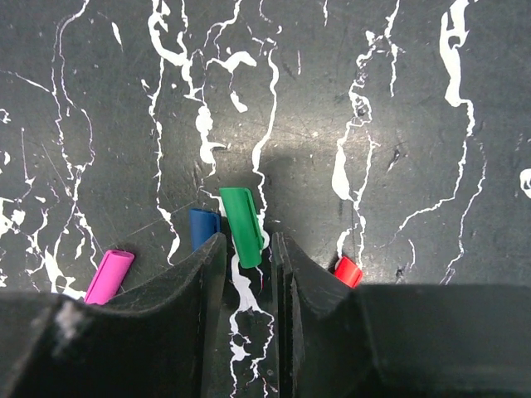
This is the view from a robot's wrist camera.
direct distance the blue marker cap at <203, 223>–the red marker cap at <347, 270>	3 in.
